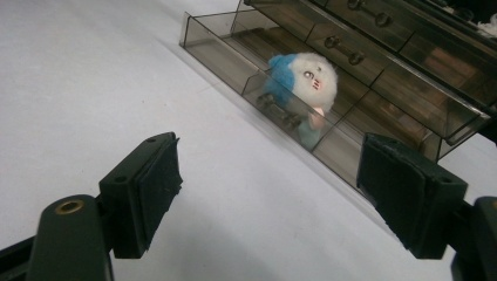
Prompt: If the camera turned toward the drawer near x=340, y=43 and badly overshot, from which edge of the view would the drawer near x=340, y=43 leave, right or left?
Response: Left

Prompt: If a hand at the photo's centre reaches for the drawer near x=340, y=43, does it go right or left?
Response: Right

